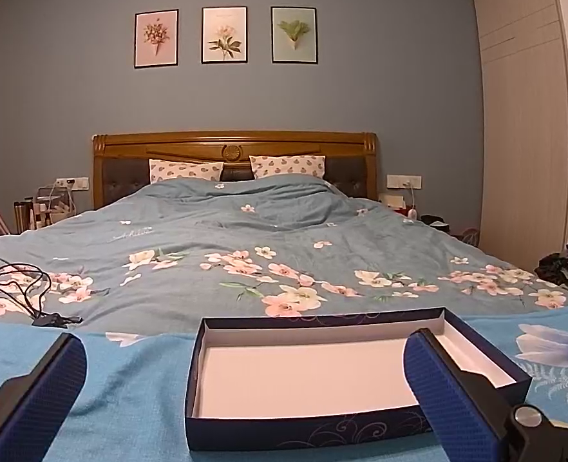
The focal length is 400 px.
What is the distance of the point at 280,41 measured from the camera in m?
2.363

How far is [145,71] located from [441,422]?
265.3 centimetres

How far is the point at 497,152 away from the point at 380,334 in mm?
2495

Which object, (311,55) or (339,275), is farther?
(311,55)

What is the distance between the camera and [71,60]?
7.397 feet

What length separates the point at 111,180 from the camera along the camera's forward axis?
2.323 meters

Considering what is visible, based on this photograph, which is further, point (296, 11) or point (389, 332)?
point (296, 11)

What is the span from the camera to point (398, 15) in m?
2.384

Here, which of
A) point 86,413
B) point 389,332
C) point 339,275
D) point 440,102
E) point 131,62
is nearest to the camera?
point 86,413

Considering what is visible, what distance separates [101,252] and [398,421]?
101.8 cm

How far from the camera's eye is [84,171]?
2.402 metres

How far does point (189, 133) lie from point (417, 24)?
1.753 metres

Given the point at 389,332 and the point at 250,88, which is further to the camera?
the point at 250,88

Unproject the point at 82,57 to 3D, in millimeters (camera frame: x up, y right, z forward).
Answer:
(1184, -1349, 2259)

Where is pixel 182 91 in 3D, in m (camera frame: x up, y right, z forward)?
(0.895, -0.636, 2.370)

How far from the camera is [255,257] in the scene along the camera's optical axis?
3.351 ft

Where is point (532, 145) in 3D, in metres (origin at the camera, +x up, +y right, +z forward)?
(0.505, 1.532, 2.045)

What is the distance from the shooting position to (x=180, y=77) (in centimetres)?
235.1

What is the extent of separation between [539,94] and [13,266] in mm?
2660

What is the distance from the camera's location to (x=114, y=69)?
230.0 centimetres

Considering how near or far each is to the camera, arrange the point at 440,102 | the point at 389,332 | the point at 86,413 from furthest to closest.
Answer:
1. the point at 440,102
2. the point at 389,332
3. the point at 86,413

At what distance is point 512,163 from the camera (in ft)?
7.450

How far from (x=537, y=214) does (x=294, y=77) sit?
1.746 metres
